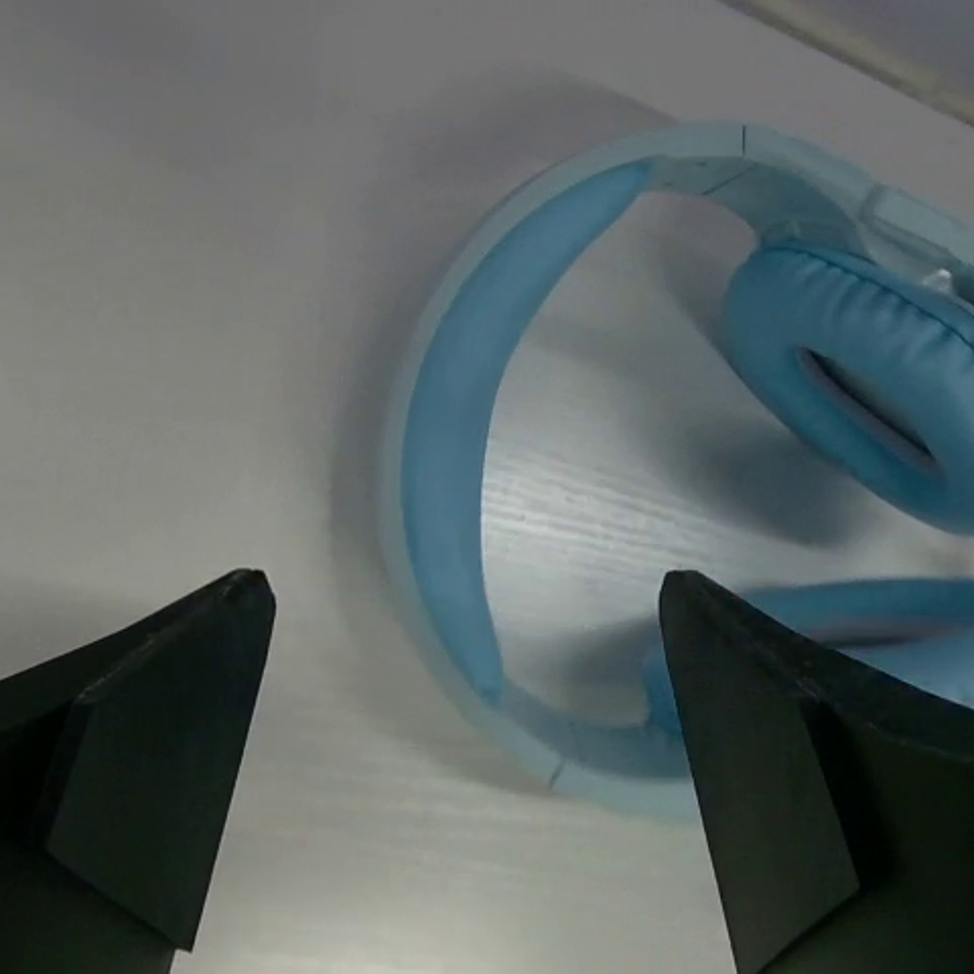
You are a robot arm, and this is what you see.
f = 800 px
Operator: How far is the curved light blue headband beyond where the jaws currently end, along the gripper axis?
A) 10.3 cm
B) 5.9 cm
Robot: A
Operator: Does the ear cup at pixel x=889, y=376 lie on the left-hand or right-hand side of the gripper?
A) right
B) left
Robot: A
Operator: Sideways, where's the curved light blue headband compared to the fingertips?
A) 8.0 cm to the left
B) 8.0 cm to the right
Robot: B
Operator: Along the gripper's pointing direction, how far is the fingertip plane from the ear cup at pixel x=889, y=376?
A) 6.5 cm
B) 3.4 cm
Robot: A
